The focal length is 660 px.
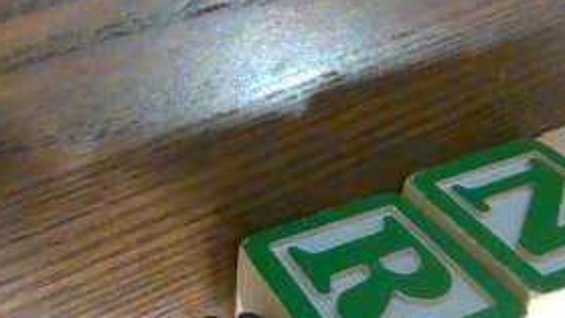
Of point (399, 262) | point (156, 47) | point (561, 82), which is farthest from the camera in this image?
point (561, 82)

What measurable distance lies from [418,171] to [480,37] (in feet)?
0.080

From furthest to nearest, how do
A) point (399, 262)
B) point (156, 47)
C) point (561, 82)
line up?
point (561, 82), point (399, 262), point (156, 47)

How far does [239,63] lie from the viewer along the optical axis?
0.083 m

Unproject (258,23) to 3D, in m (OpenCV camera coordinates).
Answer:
(-0.003, -0.017, 0.081)

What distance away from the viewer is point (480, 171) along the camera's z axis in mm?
111

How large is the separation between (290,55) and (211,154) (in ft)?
0.055

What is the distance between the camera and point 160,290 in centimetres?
9.7

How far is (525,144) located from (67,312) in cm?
8.1

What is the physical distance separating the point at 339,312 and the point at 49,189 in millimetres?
40

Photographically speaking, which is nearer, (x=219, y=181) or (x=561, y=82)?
(x=219, y=181)

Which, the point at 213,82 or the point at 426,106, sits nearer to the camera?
the point at 213,82

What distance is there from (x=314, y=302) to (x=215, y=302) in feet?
0.072

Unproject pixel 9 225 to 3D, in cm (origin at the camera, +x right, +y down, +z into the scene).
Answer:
(-3.3, 0.8, 7.8)

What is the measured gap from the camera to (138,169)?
0.274 ft

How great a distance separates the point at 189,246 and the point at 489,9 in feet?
0.187

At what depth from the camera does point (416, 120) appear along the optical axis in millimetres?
105

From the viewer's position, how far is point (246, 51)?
0.082m

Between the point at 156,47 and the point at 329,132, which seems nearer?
the point at 156,47

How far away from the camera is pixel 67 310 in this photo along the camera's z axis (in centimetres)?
9.0

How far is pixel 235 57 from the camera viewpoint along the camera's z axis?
0.082 meters

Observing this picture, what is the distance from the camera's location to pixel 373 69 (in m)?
0.095

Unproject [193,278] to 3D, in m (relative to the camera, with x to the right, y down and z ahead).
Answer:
(-0.014, 0.018, 0.099)
